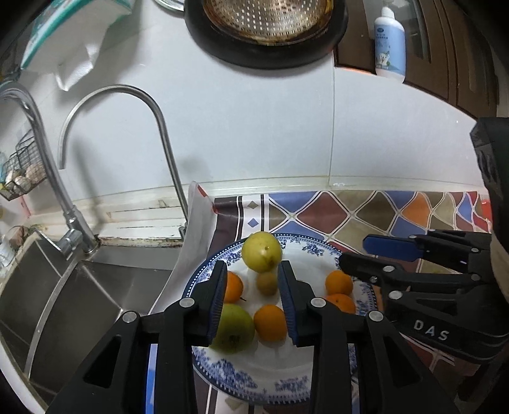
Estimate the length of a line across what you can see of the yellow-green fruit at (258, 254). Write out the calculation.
Physical size ≈ 4.6 cm
Edges: (247, 266), (275, 238)
Size in pixels = √((275 - 247)² + (266 - 238)²) = 40 px
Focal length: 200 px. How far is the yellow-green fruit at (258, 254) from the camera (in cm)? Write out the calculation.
Distance from the camera = focal length × physical size / size in pixels = 200 × 4.6 / 40 = 23.0 cm
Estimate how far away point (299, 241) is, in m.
0.264
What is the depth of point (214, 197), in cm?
32.1
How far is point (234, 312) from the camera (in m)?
0.156
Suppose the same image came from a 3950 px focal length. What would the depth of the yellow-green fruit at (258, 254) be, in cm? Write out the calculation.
Distance from the camera = focal length × physical size / size in pixels = 3950 × 4.6 / 40 = 454.2 cm
